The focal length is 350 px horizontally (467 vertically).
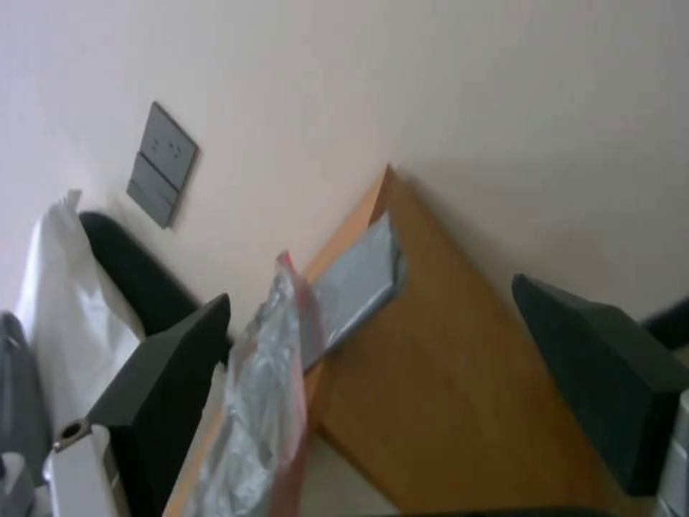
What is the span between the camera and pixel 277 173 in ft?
1.888

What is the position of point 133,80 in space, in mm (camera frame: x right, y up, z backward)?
(-348, 224, -565)

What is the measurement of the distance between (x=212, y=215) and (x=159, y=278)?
0.616 feet

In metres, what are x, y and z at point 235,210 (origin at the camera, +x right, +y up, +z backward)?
(-0.201, 0.071, -0.631)

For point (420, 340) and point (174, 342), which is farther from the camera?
point (420, 340)

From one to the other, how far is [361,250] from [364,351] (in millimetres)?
72

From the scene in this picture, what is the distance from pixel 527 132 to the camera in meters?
0.452

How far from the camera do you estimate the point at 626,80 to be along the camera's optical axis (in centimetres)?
40.0

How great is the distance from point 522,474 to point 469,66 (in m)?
0.368

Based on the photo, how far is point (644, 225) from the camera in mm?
464

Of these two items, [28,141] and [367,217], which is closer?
[367,217]

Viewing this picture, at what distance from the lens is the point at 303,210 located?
1.945ft

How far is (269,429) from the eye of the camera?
0.249m

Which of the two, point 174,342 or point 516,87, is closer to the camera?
point 174,342

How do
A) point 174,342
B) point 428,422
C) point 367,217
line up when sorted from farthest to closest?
point 367,217 > point 428,422 > point 174,342

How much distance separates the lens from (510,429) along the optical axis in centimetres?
41.6

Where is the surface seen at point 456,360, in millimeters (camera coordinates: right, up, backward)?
(125, -83, -398)

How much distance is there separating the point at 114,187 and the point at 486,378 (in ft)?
2.320

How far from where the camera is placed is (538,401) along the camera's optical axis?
1.623 ft

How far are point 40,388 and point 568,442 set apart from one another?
0.868 m

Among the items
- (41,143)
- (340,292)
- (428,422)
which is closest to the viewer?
(340,292)

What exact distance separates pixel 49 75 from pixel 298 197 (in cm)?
46.6

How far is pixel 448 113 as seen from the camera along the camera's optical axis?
46.6cm
